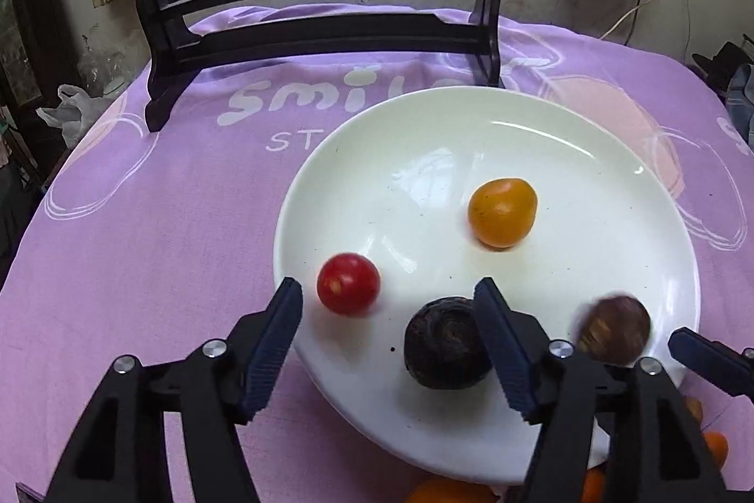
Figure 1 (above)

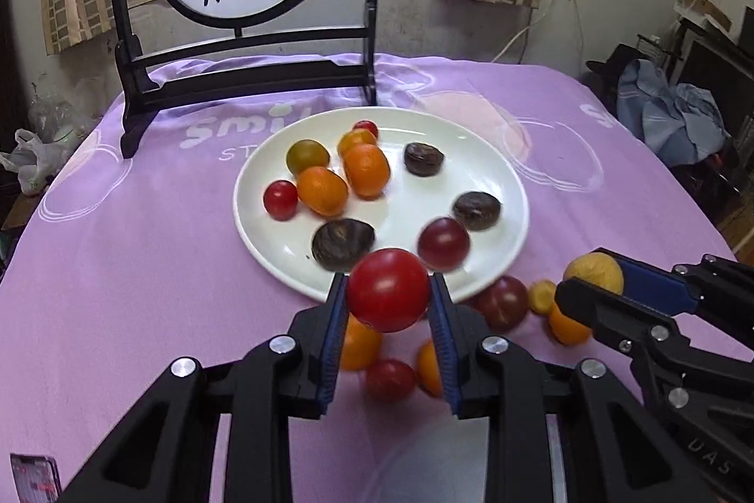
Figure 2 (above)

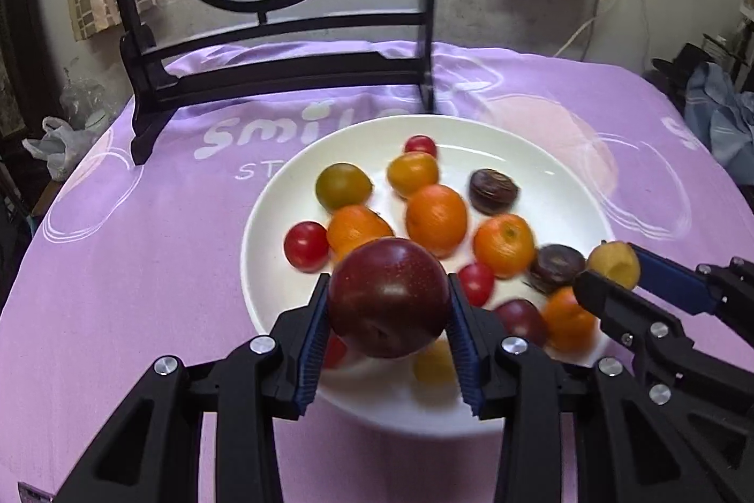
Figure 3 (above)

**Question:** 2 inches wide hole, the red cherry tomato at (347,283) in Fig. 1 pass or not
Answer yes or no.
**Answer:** yes

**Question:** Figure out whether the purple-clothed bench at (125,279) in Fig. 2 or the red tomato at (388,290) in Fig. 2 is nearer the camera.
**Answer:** Looking at the red tomato at (388,290) in Fig. 2 and the purple-clothed bench at (125,279) in Fig. 2, the camera sits closer to the red tomato.

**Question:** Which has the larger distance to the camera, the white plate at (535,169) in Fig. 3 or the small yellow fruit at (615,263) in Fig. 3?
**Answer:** Comparing the small yellow fruit at (615,263) in Fig. 3 and the white plate at (535,169) in Fig. 3, the more distant object is the white plate.

